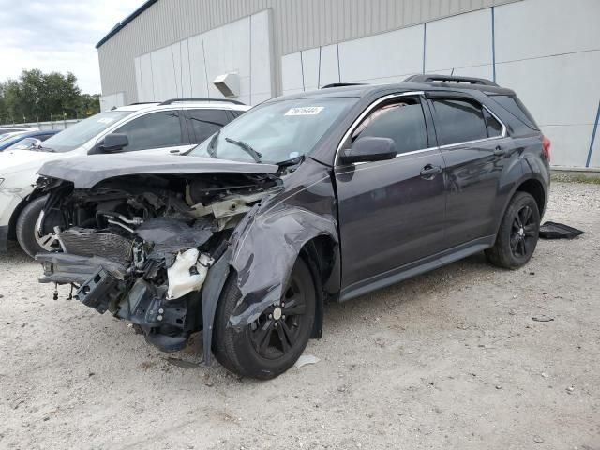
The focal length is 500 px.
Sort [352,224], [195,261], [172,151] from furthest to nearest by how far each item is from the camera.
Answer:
[172,151]
[352,224]
[195,261]

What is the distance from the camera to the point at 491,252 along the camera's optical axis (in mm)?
4984

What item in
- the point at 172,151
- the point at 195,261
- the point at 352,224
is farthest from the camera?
the point at 172,151

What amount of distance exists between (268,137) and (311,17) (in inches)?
509

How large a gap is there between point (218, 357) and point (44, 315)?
2.19 meters

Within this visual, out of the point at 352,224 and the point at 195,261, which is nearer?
the point at 195,261

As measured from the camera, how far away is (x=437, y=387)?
3020 mm

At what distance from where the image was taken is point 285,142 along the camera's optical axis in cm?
372

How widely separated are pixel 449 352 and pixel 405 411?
31.7 inches

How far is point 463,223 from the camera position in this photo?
4.32 meters

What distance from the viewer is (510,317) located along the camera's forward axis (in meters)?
4.00

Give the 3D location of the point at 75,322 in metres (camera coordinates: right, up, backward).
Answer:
(-1.84, -0.80, -4.12)

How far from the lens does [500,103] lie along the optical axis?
4992 mm

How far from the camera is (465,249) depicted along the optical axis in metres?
4.47

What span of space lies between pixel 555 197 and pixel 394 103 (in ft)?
20.3

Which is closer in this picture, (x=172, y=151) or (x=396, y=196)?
(x=396, y=196)

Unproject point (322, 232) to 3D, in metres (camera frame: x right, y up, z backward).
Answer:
(0.15, -0.05, -3.17)

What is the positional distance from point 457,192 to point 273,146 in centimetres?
162

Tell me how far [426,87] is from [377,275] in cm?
171

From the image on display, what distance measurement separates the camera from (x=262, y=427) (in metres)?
2.68

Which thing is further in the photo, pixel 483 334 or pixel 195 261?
pixel 483 334

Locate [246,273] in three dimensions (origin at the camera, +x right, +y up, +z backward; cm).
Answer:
(-29, -26, -273)

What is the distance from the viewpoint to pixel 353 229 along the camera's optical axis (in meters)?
3.43
